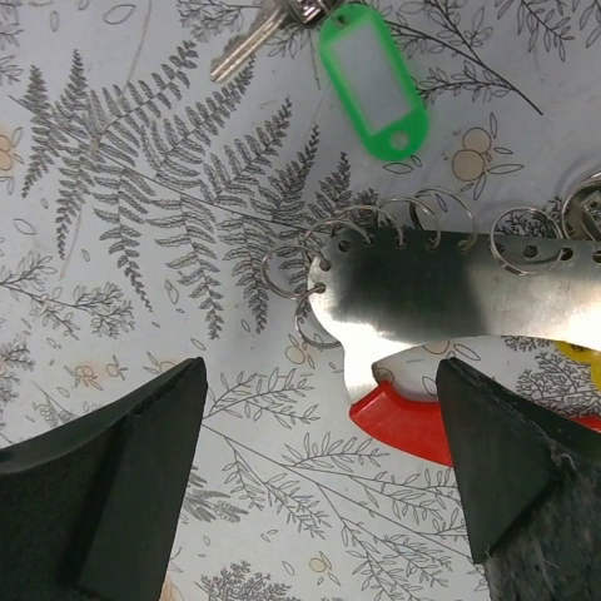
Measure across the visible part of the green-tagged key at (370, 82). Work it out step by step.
Physical size ≈ 2.2 cm
Edges: (340, 97), (406, 66)
Size in pixels = √((406 − 340)² + (97 − 66)²) = 73 px
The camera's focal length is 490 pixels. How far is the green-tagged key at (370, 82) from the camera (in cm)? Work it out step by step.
Distance from the camera = focal length × physical size ÷ size in pixels = 490 × 2.2 ÷ 73 = 14.8 cm
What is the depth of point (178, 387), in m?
0.12
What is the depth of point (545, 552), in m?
0.08
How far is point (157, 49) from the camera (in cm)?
16.6
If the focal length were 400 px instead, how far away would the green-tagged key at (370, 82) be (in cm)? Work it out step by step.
Distance from the camera = focal length × physical size ÷ size in pixels = 400 × 2.2 ÷ 73 = 12.1 cm
